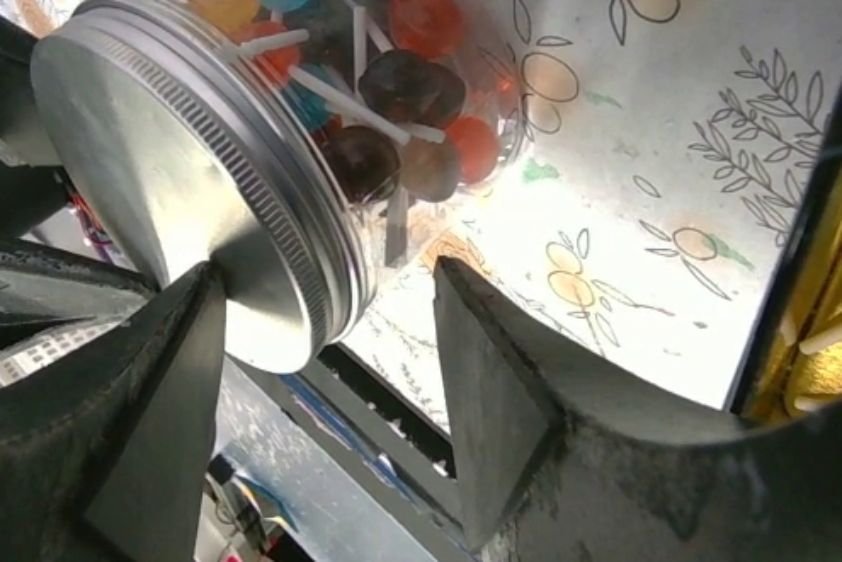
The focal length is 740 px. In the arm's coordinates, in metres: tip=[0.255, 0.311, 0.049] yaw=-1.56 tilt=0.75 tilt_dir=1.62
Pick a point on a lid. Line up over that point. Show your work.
Lid: pixel (199, 179)
Where the gripper would land: (331, 269)
Offset right in the image ≈ -0.016 m
Offset up in the image ≈ 0.031 m
Image right, in the arm's axes = (cos(yaw), sin(yaw)) = (cos(-1.56), sin(-1.56)) = (0.011, -1.000)
Image up, in the arm's axes = (-sin(yaw), cos(yaw)) = (1.000, 0.011)
Move = offset right × image right + offset up × image up = -0.016 × (0.011, -1.000) + 0.031 × (1.000, 0.011) = (0.031, 0.016) m
New position = tip + move = (0.255, 0.311) + (0.031, 0.016) = (0.286, 0.327) m
Distance to move = √(0.031² + 0.016²) = 0.035 m
Lined up already (within 0.02 m)? 0.035 ≥ 0.02, so no
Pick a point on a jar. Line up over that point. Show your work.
Jar: pixel (276, 92)
Where the gripper would land: (331, 269)
Offset right in the image ≈ -0.012 m
Offset up in the image ≈ 0.042 m
Image right, in the arm's axes = (cos(yaw), sin(yaw)) = (cos(-1.56), sin(-1.56)) = (0.011, -1.000)
Image up, in the arm's axes = (-sin(yaw), cos(yaw)) = (1.000, 0.011)
Move = offset right × image right + offset up × image up = -0.012 × (0.011, -1.000) + 0.042 × (1.000, 0.011) = (0.042, 0.012) m
New position = tip + move = (0.255, 0.311) + (0.042, 0.012) = (0.297, 0.323) m
Distance to move = √(0.042² + 0.012²) = 0.044 m
Lined up already (within 0.02 m)? 0.044 ≥ 0.02, so no
